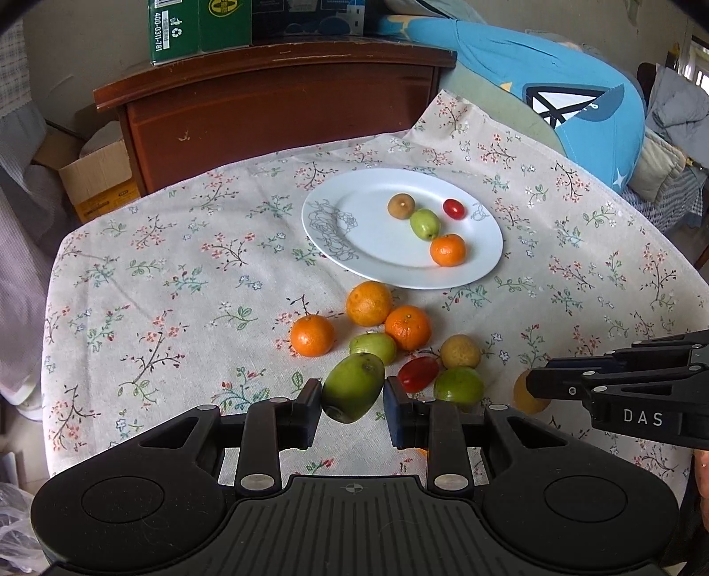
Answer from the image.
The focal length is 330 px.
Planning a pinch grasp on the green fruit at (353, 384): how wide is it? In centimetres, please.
2.4 centimetres
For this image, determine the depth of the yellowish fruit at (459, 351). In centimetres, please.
21.5 centimetres
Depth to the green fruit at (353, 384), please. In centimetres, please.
14.5 centimetres
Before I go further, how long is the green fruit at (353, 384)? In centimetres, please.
3.6 centimetres
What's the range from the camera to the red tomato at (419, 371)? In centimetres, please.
20.9 centimetres
